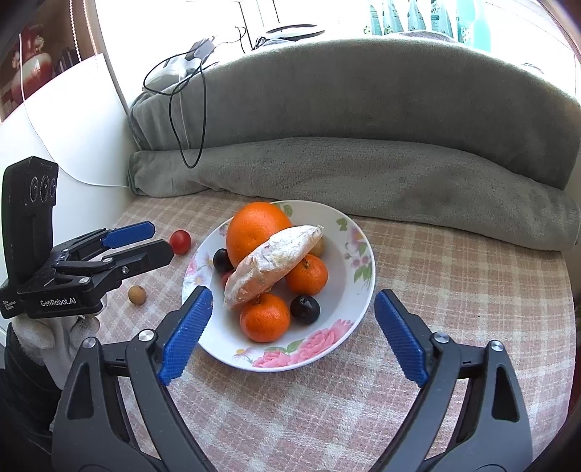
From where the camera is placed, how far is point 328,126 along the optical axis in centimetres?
25.4

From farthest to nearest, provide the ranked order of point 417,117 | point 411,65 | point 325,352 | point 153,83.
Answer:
1. point 153,83
2. point 417,117
3. point 411,65
4. point 325,352

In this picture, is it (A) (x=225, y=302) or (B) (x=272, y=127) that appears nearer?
(A) (x=225, y=302)

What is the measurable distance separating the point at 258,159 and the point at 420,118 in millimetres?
210

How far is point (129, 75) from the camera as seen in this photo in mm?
341

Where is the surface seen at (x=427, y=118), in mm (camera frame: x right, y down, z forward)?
(148, -120, 189)

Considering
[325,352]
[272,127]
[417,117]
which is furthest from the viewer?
[272,127]

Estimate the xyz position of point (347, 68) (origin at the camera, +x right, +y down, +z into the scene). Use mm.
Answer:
(60, -173, 190)

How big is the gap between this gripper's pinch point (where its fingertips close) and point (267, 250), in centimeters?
4.2

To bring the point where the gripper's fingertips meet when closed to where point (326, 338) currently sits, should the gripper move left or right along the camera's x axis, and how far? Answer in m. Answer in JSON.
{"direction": "right", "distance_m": 0.024}

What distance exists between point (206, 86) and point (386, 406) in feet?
1.412

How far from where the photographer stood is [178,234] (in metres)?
0.272

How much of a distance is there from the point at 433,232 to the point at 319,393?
0.665ft

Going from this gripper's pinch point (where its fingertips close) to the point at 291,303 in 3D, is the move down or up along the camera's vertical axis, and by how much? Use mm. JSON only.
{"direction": "down", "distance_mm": 25}

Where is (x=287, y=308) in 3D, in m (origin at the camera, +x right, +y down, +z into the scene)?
(-0.004, 0.069, 0.187)

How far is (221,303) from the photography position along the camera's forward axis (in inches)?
7.96

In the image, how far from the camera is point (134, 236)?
0.624ft

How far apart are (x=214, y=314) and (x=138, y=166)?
0.431 meters

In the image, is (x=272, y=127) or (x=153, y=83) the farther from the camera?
(x=153, y=83)

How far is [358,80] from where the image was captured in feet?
0.641

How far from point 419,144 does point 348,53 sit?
128mm

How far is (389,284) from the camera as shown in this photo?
194mm

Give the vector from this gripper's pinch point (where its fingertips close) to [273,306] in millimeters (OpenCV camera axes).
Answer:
(-15, 22, 33)

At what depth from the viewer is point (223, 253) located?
0.706 ft

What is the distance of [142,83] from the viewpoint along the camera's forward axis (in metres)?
0.384

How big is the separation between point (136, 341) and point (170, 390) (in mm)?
154

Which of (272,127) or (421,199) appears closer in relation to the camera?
(421,199)
